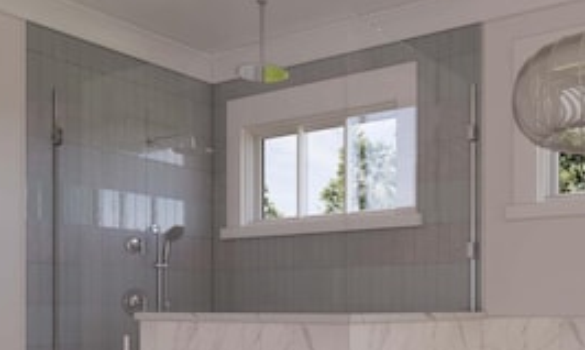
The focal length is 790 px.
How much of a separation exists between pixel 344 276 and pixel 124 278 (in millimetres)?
1099

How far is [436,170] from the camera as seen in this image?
3.69 metres

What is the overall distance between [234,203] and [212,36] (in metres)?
1.17

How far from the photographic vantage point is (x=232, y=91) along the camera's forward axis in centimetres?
442

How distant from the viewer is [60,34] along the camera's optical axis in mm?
4434

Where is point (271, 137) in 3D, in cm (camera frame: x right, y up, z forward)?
(-9, 18, 401)

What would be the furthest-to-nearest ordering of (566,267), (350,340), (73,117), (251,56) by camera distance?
(251,56) → (73,117) → (566,267) → (350,340)

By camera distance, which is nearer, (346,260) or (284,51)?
(346,260)

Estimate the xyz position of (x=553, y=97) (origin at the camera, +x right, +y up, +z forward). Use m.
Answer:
(0.86, 0.26, 2.52)

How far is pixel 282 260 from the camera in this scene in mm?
3727

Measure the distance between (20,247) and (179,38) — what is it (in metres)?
1.54

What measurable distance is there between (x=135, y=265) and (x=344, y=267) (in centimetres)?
107

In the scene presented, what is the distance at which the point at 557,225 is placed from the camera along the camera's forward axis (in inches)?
138

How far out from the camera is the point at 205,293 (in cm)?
394

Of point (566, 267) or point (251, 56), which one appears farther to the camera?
point (251, 56)

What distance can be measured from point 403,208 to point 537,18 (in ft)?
3.71

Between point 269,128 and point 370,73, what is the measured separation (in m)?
0.63

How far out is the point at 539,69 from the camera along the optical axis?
100 inches

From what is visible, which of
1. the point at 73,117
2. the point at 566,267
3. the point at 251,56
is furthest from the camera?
the point at 251,56

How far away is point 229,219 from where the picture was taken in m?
4.07

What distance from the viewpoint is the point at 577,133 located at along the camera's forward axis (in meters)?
2.60

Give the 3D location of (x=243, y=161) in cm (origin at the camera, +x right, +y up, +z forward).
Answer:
(-24, 6, 416)
